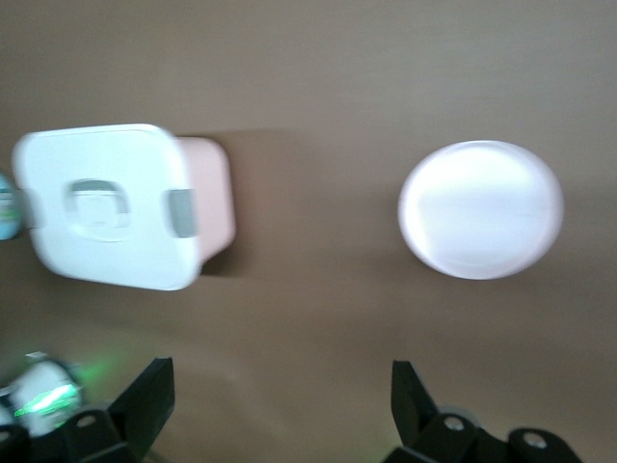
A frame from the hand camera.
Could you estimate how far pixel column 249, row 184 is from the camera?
62.7 cm
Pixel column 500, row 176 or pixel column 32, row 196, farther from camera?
Pixel column 32, row 196
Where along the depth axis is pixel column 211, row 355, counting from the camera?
77.0 cm
